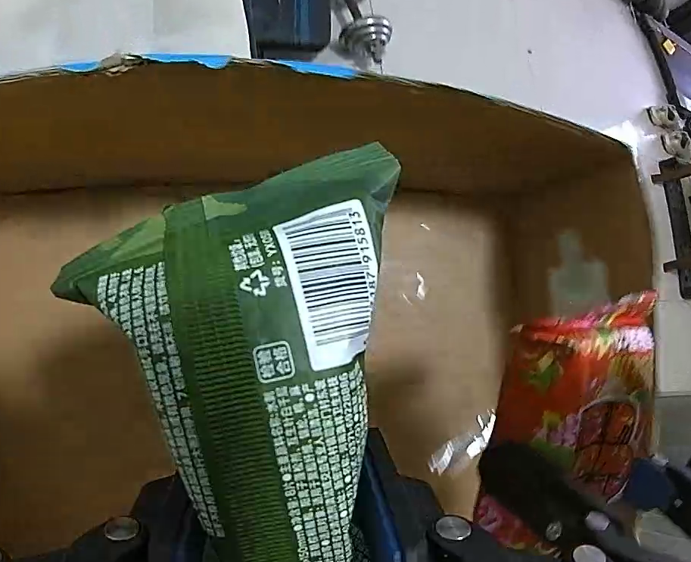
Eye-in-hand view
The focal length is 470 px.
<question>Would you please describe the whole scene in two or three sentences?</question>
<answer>The camera looks down into an open cardboard box, where a green package with a barcode and white printed text sits between the dark jaws of a gripper. On the right is a red package with a floral pattern, with another dark mechanical part in front of it. Beyond the box there is a pale surface with a few partly visible objects.</answer>
<question>Taking 20 centimetres as the threshold, is the green snack bag @ <265, 364> beyond it from the camera? Write 1 for yes and 0 for no.</question>
<answer>0</answer>
<question>Quick one: depth of the spot at pixel <288, 356>? Reply in plain English.</question>
<answer>Roughly 6.7 centimetres.</answer>
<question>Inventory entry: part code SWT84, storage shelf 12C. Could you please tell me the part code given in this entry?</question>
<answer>The part code is SWT84.</answer>
<question>Quick sanity check: the spot at pixel <268, 308> more than 5 centimetres out from the camera? Write 1 for yes and 0 for no.</question>
<answer>1</answer>
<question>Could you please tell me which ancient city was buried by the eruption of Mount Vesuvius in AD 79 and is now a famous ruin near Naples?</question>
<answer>Pompeii</answer>
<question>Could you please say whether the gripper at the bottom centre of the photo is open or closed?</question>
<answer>Open, around the package.</answer>
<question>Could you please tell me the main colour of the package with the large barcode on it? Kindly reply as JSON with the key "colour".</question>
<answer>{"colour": "green"}</answer>
